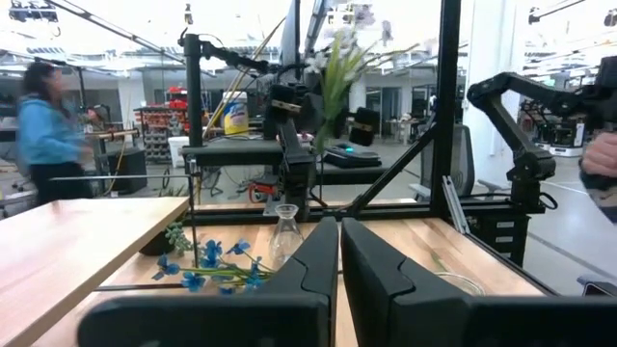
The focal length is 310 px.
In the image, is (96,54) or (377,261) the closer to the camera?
(377,261)

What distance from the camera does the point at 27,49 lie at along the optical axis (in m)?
3.771

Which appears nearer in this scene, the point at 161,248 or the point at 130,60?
the point at 161,248

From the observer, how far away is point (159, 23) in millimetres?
3870

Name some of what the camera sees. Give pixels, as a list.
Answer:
- person (43, 121)

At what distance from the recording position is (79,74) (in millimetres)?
3938

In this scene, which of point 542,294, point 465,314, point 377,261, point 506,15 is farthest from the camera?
point 506,15

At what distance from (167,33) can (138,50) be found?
1.466 feet

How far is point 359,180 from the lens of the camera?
1042mm

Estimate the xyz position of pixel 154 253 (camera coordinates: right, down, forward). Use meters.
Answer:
(-0.293, 0.143, 0.581)

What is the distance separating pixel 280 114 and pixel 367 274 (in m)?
0.461

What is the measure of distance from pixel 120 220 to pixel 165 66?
14.125 ft

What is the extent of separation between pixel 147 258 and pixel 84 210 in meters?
0.195

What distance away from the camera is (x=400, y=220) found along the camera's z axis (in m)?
0.762

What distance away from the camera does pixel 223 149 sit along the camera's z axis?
1.060m

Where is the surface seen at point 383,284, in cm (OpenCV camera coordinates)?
(1.4, 2.2, 6.3)

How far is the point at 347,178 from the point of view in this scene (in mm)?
1043

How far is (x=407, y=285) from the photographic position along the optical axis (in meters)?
0.061
